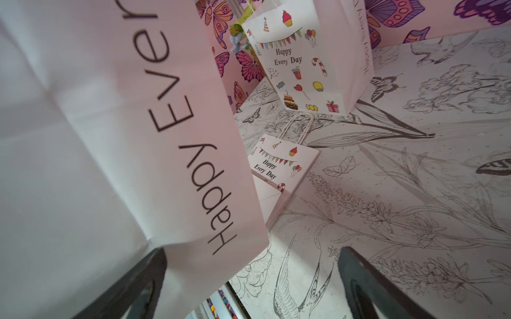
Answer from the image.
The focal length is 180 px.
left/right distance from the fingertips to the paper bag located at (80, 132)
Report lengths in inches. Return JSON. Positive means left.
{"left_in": 2.7}
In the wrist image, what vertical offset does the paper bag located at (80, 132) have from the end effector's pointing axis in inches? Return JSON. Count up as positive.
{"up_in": 2.5}
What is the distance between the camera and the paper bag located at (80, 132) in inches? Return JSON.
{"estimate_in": 2.8}
